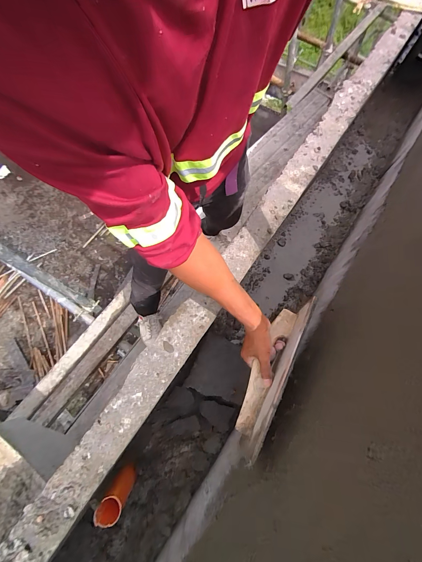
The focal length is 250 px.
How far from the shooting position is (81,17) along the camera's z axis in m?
0.153

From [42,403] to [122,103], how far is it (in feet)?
4.365

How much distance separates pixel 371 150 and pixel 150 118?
4.385 feet

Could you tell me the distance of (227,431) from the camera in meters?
0.734

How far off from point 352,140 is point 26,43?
1438 millimetres

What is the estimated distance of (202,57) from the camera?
22.1 cm

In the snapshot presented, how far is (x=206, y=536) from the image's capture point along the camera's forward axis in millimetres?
472

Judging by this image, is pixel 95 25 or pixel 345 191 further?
pixel 345 191

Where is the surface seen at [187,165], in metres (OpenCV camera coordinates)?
(-0.035, -0.177, 0.379)

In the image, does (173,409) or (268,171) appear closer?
(173,409)

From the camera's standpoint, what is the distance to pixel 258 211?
719 mm

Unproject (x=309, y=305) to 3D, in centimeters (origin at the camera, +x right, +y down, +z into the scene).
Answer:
(20.3, 5.1, 51.2)

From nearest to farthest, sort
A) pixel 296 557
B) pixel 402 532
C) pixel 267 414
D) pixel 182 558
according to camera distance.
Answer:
1. pixel 402 532
2. pixel 296 557
3. pixel 267 414
4. pixel 182 558

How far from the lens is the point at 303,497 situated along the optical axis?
1.061 ft

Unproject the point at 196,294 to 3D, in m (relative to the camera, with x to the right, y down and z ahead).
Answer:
(-0.037, 0.033, 0.613)

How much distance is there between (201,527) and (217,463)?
171mm

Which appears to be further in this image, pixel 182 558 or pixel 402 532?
pixel 182 558

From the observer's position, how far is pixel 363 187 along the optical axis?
3.613 feet

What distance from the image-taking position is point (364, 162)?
114.9 centimetres

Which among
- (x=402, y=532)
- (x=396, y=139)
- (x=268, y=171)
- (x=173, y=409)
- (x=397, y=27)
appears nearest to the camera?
(x=402, y=532)

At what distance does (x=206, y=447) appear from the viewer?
2.413 feet

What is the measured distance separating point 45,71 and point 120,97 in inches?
2.03

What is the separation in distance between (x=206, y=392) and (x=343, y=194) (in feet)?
3.269
